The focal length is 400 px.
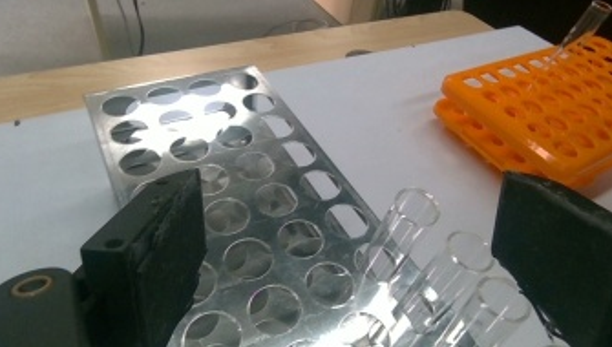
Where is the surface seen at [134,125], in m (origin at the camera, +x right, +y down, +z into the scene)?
(-0.087, -0.024, 0.202)

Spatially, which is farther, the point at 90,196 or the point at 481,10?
the point at 481,10

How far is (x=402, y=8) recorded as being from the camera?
1518mm

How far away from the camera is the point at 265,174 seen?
0.617 ft

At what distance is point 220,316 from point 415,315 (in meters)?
0.07

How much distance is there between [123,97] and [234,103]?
0.197 ft

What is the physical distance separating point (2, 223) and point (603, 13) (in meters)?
0.43

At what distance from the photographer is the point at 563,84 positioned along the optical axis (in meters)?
0.34

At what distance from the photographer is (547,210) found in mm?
81

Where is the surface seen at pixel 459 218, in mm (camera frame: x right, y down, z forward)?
(111, 32, 284)

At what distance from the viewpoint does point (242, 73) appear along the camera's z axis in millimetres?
249

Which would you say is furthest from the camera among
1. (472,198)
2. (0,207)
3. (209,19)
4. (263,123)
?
(209,19)

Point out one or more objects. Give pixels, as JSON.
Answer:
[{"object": "tubes", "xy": [433, 271]}]

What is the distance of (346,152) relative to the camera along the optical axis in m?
0.32

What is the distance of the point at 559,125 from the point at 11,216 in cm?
38.6

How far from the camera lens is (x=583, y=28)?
30.5 centimetres

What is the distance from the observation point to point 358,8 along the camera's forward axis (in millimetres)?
1892

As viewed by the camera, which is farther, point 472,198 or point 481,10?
point 481,10
